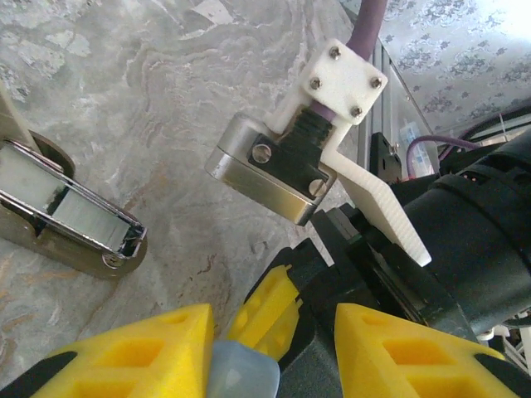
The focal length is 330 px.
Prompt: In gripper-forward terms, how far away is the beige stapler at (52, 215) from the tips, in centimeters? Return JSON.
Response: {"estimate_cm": 2.3}

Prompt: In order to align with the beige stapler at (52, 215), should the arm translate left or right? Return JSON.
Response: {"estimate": "left"}

